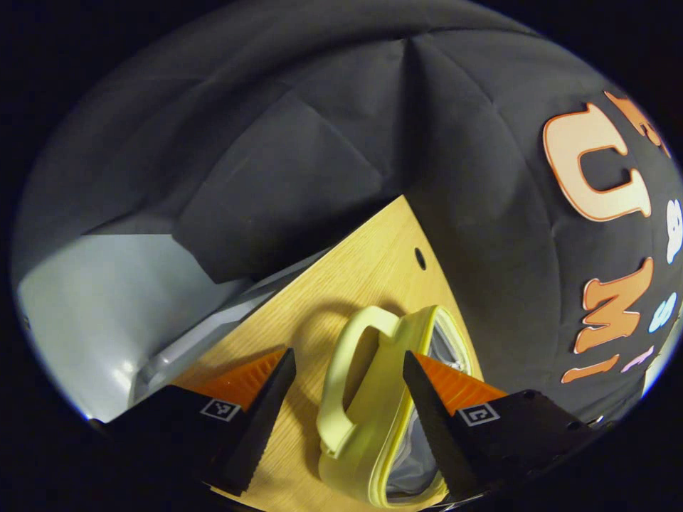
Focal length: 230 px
Say the depth of the table at (381, 269). Measure in centimetres.

33.4 centimeters.

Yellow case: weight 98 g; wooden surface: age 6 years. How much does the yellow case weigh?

The yellow case weighs 98 g.

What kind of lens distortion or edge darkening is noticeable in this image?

Fisheye curvature with black corners

nearer the camera? the spot at pixel (222, 173) or the yellow handle at (343, 370)

The yellow handle at (343, 370).

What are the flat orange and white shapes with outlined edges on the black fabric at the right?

They are decorative cut-out letters.

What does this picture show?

A robot gripper's two fingers reach toward a pale yellow case with a handle on a wooden surface, with black fabric and cut-out letters behind it.

